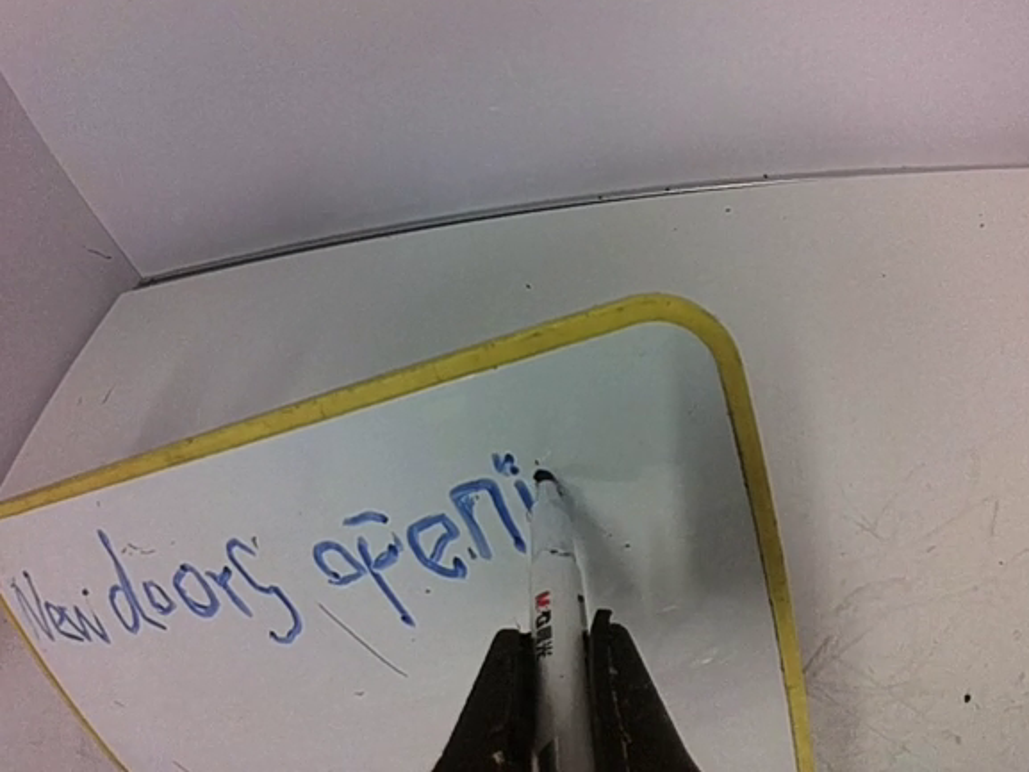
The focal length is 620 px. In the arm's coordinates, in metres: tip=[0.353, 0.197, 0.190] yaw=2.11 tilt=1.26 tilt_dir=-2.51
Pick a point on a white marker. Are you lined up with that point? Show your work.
White marker: pixel (564, 749)
Going straight down, the gripper lands at: (681, 767)
Offset right in the picture ≈ 0.006 m, after correcting for the viewing angle (in raw pixels, the point is left of the landing spot)
Offset up in the picture ≈ -0.020 m, after correcting for the viewing angle (in raw pixels, the point is above the landing spot)
Picture right, in the arm's axes = (cos(yaw), sin(yaw)) = (cos(2.11), sin(2.11)) = (-0.513, 0.858)
Picture up, in the arm's axes = (-sin(yaw), cos(yaw)) = (-0.858, -0.513)
Move = offset right × picture right + offset up × picture up = 0.006 × (-0.513, 0.858) + (-0.020) × (-0.858, -0.513) = (0.014, 0.015) m
New position = tip + move = (0.353, 0.197) + (0.014, 0.015) = (0.367, 0.212) m
Length of the move = √(0.014² + 0.015²) = 0.021 m
Lined up (within 0.02 m)? 0.021 ≥ 0.02, so no
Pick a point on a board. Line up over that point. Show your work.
Board: pixel (279, 589)
Going straight down, the gripper lands at: (681, 767)
Offset right in the picture ≈ -0.095 m
Offset up in the picture ≈ 0.031 m
Picture right, in the arm's axes = (cos(yaw), sin(yaw)) = (cos(2.11), sin(2.11)) = (-0.513, 0.858)
Picture up, in the arm's axes = (-sin(yaw), cos(yaw)) = (-0.858, -0.513)
Move = offset right × picture right + offset up × picture up = -0.095 × (-0.513, 0.858) + 0.031 × (-0.858, -0.513) = (0.022, -0.097) m
New position = tip + move = (0.353, 0.197) + (0.022, -0.097) = (0.375, 0.100) m
Length of the move = √(0.022² + (-0.097)²) = 0.099 m
Lined up before moving (within 0.02 m)? 0.099 ≥ 0.02, so no
